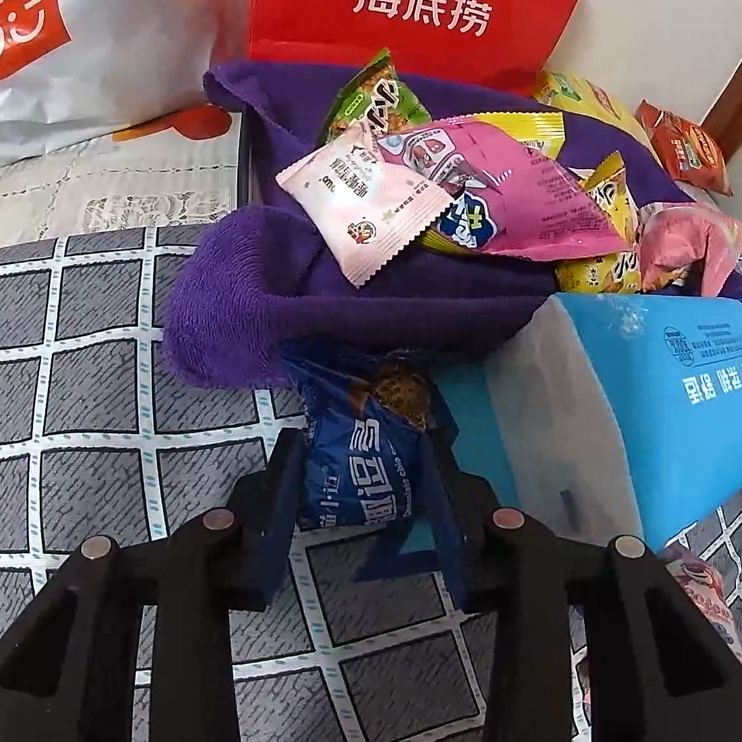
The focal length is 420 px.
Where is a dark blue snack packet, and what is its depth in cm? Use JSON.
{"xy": [368, 407], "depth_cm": 11.3}
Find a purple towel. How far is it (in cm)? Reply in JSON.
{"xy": [260, 282], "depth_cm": 12.0}
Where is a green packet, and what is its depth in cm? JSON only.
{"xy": [373, 96], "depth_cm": 18.4}
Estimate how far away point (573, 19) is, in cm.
29.9
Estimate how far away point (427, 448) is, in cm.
10.6
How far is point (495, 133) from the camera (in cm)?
14.9
